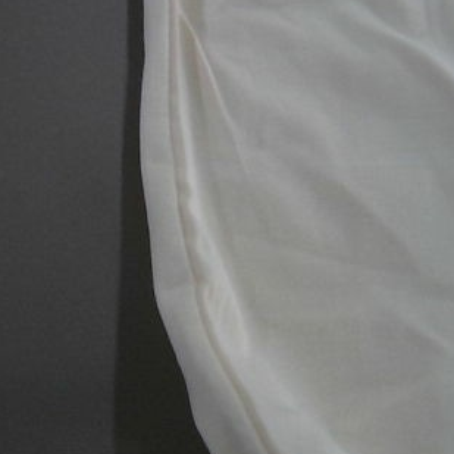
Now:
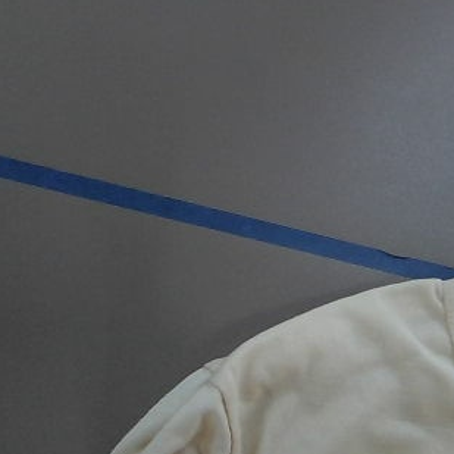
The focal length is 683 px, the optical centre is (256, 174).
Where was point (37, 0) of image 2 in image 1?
out of view
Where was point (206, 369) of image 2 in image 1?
out of view
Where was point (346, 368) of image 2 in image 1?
out of view
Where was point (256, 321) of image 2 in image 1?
out of view
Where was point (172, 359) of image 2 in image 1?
out of view
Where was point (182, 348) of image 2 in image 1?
out of view
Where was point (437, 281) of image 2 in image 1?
out of view
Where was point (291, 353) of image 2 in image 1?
out of view
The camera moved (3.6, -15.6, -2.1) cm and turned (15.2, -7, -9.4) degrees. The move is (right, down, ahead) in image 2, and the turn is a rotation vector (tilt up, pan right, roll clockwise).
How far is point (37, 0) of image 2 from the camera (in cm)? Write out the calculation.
In image 1: out of view, so can't triangulate
Depth by eye ~ 34.5 cm
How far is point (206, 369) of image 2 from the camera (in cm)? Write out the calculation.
In image 1: out of view, so can't triangulate
Depth by eye ~ 28.0 cm
